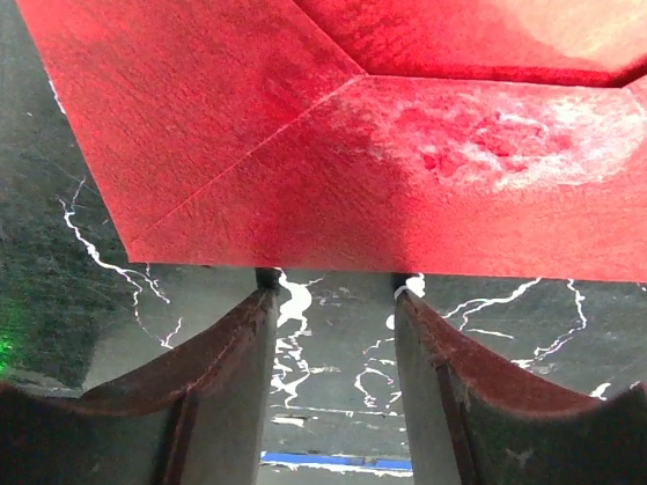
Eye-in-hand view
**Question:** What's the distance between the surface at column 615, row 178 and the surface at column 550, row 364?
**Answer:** 9.3cm

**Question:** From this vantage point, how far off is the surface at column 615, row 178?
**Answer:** 10.9cm

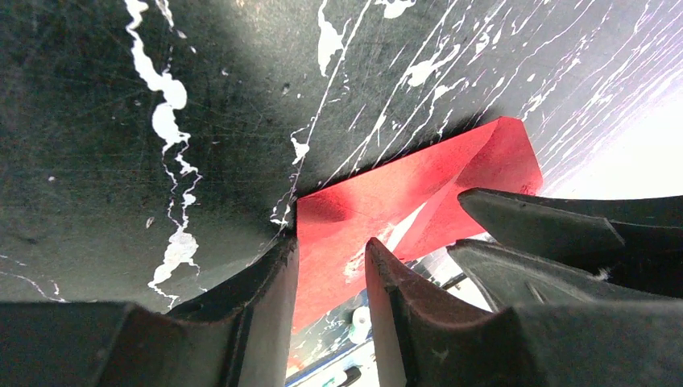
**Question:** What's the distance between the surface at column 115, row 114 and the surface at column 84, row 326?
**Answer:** 4.9cm

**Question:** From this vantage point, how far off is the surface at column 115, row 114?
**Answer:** 6.7cm

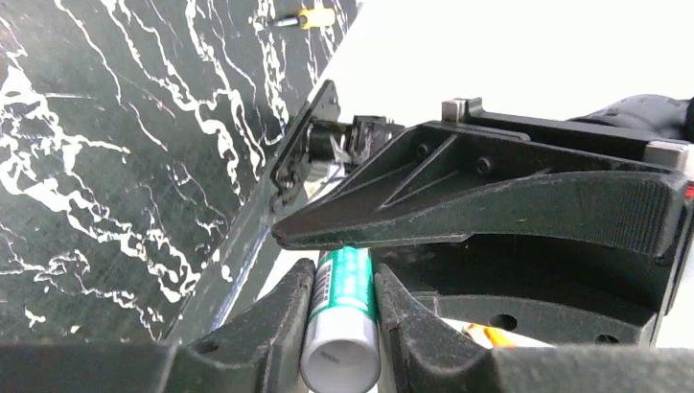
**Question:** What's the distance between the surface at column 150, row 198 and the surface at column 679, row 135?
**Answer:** 36.3cm

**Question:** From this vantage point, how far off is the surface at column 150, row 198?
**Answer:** 35.5cm

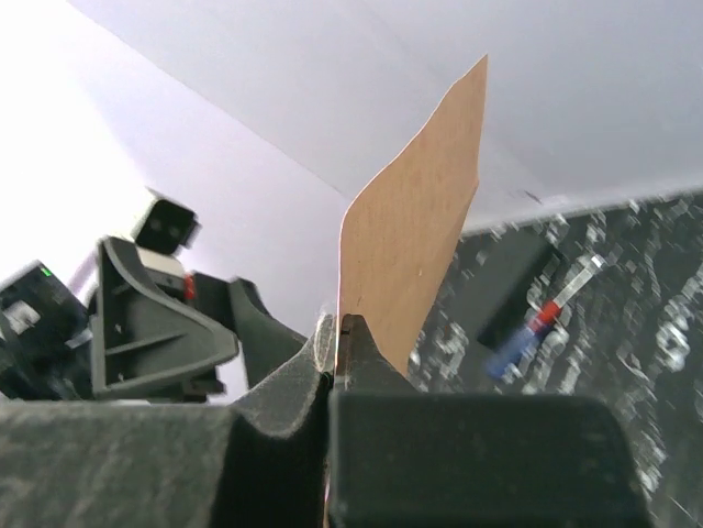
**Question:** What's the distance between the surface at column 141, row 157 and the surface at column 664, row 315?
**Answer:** 78.3cm

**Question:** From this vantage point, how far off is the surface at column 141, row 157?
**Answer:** 81.0cm

